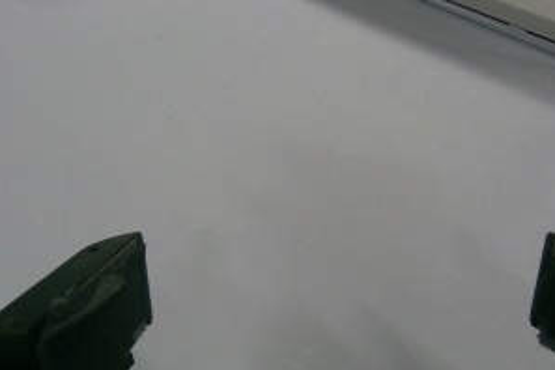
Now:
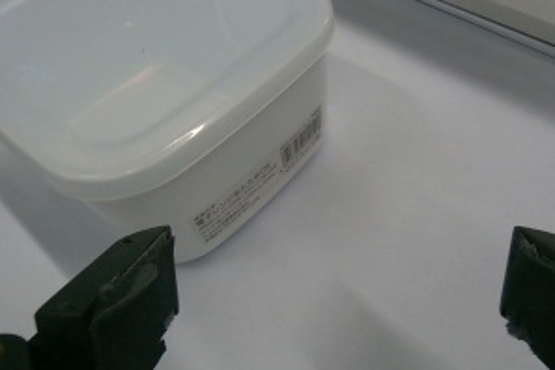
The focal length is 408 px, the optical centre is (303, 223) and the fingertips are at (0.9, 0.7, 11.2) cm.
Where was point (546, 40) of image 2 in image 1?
[474, 8]
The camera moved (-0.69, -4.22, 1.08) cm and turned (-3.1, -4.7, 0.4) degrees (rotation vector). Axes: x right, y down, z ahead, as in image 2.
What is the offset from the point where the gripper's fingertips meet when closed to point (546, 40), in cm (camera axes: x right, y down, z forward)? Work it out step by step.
Match in image 1: (474, 8)
Lens distortion: small
With the camera's turn undone = (474, 8) rotated by (3.1, 4.7, -0.4) degrees = (519, -32)
Shift in y = -32 - 40 = -72 px
Pixels from centre = -32 - 223 = -255 px
Depth = (focal length * move down - pixels from centre * move ahead) / shift = (408 * (-4.22) - (-255) * 1.08) / (-72) = (-1721.76 - (-275.4)) / (-72) = -1446.36 / (-72) = 20.1 cm
Right of the camera ≈ 12.1 cm
Down from the camera ≈ -9.1 cm
Offset = (right, down, depth) - fingertips = (12.1, -9.1, 20.1) - (0.9, 0.7, 11.2) = (11.2, -9.8, 8.9) cm
Between the fingers? no
